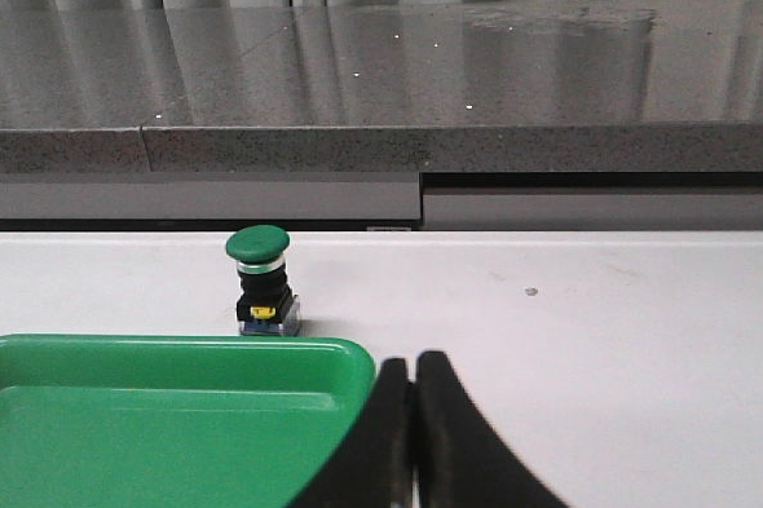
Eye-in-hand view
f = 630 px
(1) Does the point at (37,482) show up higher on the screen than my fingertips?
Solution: No.
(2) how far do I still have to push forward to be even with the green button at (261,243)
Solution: About 26.2cm.
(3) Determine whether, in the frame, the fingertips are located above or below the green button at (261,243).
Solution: Below.
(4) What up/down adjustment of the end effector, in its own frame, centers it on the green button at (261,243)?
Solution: Down 7.2cm.
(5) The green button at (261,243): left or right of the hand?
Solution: Left.
